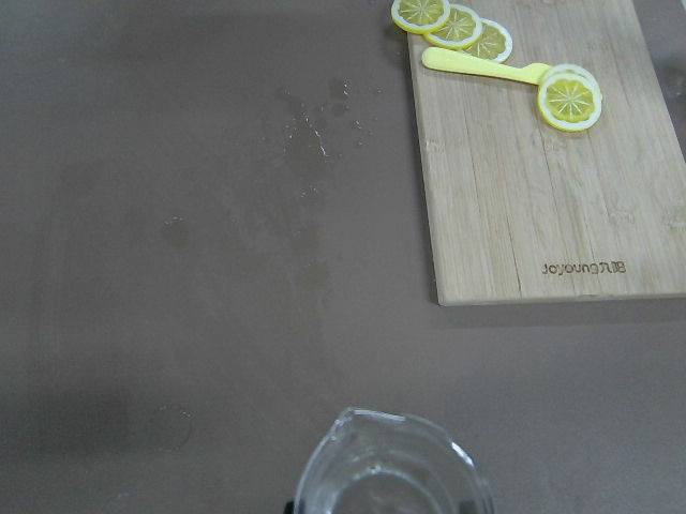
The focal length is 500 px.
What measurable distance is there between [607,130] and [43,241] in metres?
0.51

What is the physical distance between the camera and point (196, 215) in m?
0.43

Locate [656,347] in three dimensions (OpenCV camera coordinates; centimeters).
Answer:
(25.5, 7.5, 40.4)

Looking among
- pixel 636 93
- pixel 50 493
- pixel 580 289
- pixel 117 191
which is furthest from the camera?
pixel 636 93

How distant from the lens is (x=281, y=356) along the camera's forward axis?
0.39 meters

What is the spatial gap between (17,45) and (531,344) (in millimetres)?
555

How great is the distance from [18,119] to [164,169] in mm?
148

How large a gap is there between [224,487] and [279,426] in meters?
0.06

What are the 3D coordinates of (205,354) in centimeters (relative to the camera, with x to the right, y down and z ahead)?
(-10.9, 7.8, 38.8)

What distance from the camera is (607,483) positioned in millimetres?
367

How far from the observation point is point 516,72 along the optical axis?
46.6cm

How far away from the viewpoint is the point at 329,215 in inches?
17.12

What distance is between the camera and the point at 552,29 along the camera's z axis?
0.50 metres

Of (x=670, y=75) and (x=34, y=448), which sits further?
(x=670, y=75)

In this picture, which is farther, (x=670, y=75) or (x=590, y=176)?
(x=670, y=75)

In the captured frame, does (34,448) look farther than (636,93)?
No

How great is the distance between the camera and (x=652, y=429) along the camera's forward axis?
15.02 inches

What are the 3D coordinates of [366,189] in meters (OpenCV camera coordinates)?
(0.020, -0.060, 0.446)

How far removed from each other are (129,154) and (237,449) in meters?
0.27

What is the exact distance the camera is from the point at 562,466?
370mm

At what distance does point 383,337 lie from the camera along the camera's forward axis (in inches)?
15.69

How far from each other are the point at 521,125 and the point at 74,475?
1.520 feet

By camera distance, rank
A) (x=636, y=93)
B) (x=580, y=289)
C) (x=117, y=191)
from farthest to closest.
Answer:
(x=636, y=93) → (x=117, y=191) → (x=580, y=289)
